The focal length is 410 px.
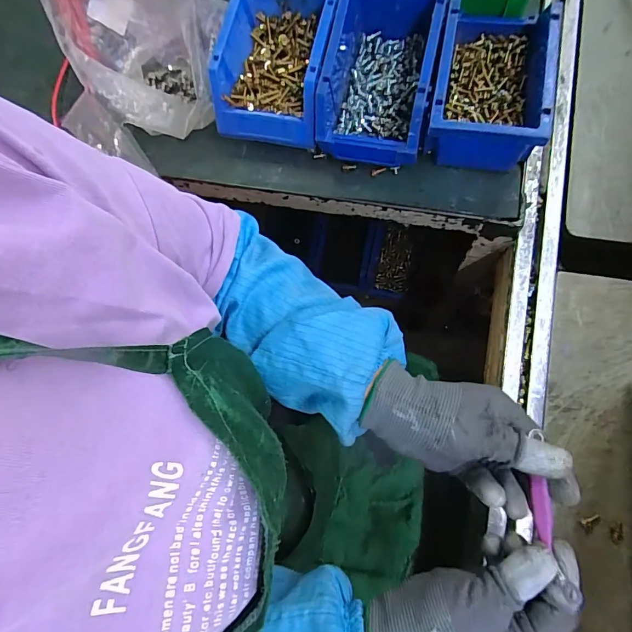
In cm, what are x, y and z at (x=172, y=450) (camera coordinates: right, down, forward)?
(-7.0, 6.6, 20.7)

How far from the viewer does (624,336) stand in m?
0.372

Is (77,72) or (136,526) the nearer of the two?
(136,526)

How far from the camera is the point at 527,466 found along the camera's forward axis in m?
0.263

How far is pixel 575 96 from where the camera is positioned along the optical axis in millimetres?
429

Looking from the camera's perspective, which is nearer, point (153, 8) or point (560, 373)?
point (560, 373)

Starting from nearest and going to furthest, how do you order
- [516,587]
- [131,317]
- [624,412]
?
[131,317] → [516,587] → [624,412]

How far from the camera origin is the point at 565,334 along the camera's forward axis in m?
0.382

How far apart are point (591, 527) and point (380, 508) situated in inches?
9.47

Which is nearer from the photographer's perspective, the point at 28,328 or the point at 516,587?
the point at 28,328

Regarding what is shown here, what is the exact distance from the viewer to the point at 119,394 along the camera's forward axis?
19.5cm

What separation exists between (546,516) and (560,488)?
0.021 metres

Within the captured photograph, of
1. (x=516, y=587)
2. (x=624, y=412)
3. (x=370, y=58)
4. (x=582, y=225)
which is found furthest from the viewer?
(x=370, y=58)

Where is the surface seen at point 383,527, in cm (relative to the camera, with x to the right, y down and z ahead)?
(8.6, 26.4, 50.9)

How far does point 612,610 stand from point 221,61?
0.614 meters

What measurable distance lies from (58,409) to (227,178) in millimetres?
339

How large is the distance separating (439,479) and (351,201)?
515 mm

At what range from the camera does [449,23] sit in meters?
0.369

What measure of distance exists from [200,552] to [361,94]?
438 millimetres

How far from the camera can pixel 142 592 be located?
193 mm

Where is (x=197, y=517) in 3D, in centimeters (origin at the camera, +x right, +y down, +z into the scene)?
(-6.3, 10.9, 22.5)

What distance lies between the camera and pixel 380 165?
1.375 ft

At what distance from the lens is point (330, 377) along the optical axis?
0.930 feet
